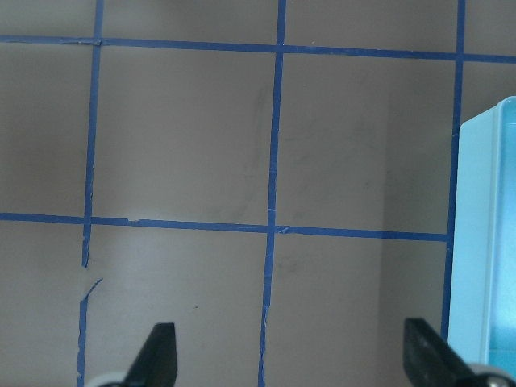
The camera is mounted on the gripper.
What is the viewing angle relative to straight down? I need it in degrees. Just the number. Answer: 1
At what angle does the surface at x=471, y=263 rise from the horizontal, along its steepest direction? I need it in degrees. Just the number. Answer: 86
